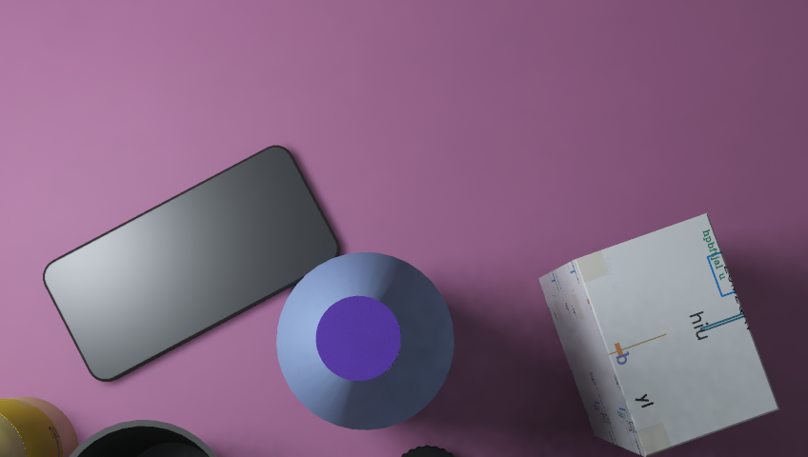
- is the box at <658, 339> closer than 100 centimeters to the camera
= Yep.
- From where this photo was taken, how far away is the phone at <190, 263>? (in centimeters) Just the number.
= 83.5
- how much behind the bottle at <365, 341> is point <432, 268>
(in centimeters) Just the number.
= 30.4
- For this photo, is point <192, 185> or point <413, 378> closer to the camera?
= point <413, 378>
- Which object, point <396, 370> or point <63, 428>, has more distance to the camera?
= point <63, 428>
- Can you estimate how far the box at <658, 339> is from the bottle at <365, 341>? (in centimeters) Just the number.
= 17.7
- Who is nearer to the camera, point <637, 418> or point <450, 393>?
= point <637, 418>
